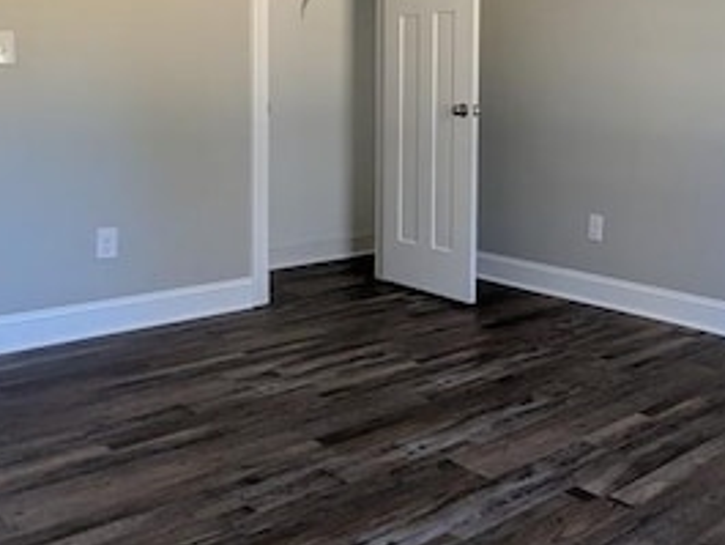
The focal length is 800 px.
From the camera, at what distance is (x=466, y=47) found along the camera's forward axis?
3867 millimetres

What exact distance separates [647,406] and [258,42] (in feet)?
8.14

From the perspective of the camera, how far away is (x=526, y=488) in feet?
7.35

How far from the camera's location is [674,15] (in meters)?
3.38

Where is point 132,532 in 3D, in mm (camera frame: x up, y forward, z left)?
(-601, 2202, 519)

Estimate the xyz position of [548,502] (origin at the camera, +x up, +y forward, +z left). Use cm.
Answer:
(-59, 216, -50)

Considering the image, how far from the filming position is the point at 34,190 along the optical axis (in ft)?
11.6

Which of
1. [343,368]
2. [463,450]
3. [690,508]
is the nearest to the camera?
[690,508]

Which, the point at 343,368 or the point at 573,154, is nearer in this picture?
the point at 343,368

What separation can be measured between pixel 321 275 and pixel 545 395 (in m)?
2.22

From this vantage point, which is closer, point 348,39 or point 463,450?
point 463,450

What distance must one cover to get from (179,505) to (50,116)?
1.91 m

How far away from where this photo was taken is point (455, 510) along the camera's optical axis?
217cm

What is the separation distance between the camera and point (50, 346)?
3.67 m

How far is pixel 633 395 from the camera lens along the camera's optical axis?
9.29 ft

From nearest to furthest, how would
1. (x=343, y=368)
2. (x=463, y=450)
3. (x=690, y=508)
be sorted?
(x=690, y=508)
(x=463, y=450)
(x=343, y=368)

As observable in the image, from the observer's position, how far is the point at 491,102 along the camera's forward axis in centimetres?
446

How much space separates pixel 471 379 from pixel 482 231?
173 cm

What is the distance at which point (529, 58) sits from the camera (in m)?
4.17

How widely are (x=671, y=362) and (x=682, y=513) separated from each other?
118 cm

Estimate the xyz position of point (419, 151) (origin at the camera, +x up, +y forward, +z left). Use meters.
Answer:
(0.65, 4.25, -0.32)

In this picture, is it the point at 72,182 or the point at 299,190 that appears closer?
the point at 72,182

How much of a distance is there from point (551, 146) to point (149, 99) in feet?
6.50
